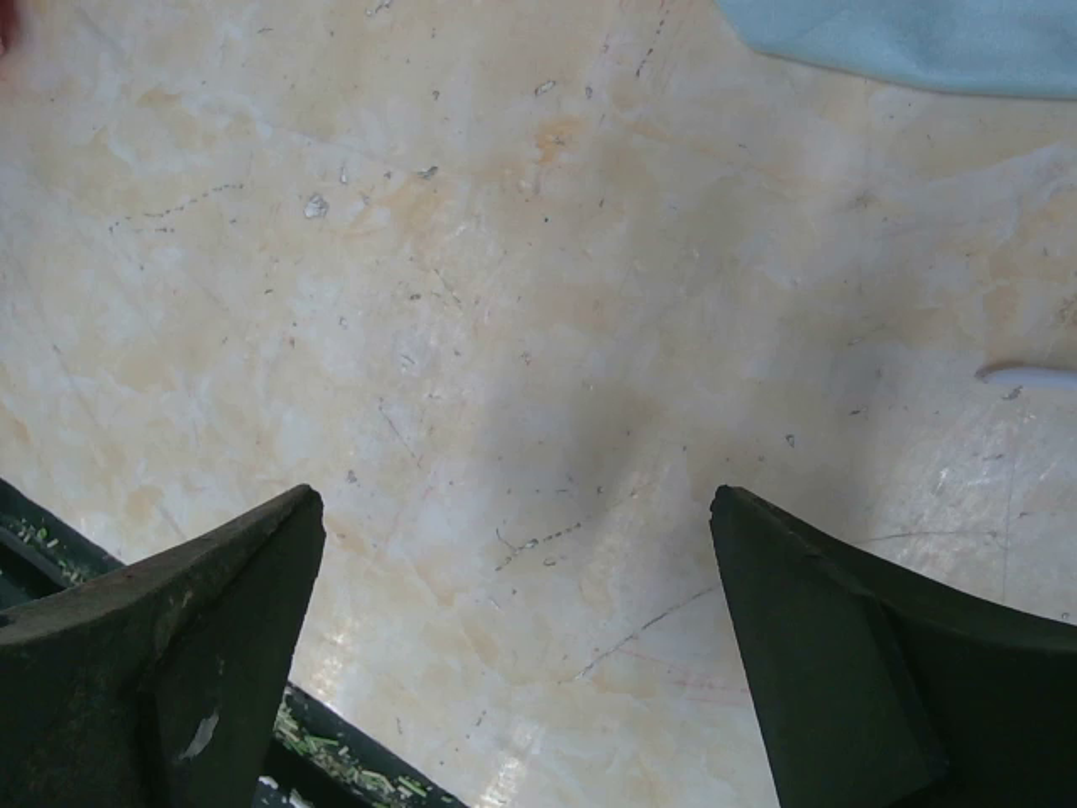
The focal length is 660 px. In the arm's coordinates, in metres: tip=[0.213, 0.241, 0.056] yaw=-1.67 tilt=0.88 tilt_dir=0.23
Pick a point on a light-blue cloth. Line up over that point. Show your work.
Light-blue cloth: pixel (954, 46)
Spot straight below the gripper: (582, 470)
Error right in the picture ≈ 0.089 m
Error up in the picture ≈ 0.102 m
Picture right, in the arm's axes = (cos(yaw), sin(yaw)) = (cos(-1.67), sin(-1.67)) = (-0.099, -0.995)
Picture up, in the arm's axes = (-sin(yaw), cos(yaw)) = (0.995, -0.099)
Move = error right × picture right + error up × picture up = 0.089 × (-0.099, -0.995) + 0.102 × (0.995, -0.099) = (0.093, -0.099) m
Target = tip + move = (0.213, 0.241) + (0.093, -0.099) = (0.306, 0.142) m
Distance to move = √(0.093² + (-0.099)²) = 0.136 m
Already lined up (within 0.02 m)? 0.136 ≥ 0.02, so no
